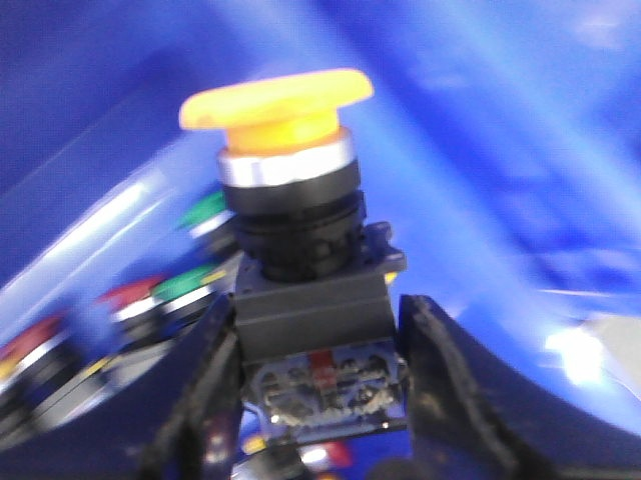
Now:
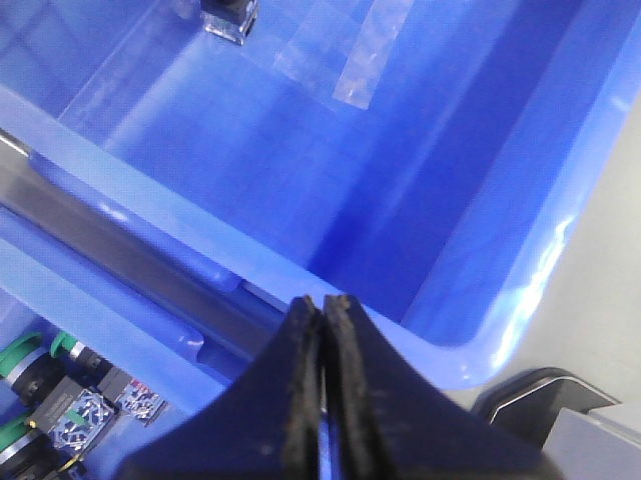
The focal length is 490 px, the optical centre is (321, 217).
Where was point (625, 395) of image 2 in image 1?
out of view
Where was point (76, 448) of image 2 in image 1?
hidden
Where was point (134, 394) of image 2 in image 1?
hidden
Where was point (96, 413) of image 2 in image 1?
hidden
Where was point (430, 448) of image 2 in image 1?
on the gripper
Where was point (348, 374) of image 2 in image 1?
on the gripper
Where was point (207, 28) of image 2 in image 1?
out of view
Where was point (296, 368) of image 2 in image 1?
on the gripper
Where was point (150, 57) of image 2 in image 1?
out of view
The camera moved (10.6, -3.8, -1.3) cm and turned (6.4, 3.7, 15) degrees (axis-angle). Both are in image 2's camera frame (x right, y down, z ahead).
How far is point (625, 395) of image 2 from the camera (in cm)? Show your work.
In image 1: out of view, so can't triangulate
Estimated depth ≈ 99.2 cm
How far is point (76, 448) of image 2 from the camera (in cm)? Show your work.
In image 1: hidden, so can't triangulate
Estimated depth ≈ 29.0 cm
